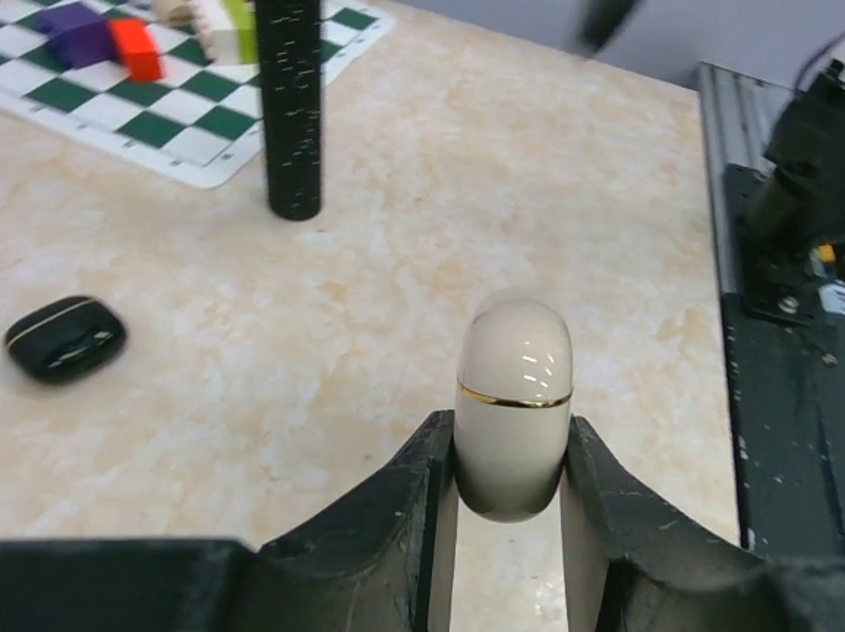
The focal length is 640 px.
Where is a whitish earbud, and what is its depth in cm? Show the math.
Position in the image: (516, 369)
Opposite edges: (456, 401), (568, 410)
Size in pixels = √((568 - 456)² + (410 - 401)²) = 112 px
Physical size ≈ 2.1 cm
Depth = focal length × physical size / size in pixels = 640 × 2.1 / 112 = 12.0 cm
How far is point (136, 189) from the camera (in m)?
0.435
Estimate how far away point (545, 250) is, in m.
0.489
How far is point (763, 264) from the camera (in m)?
0.521
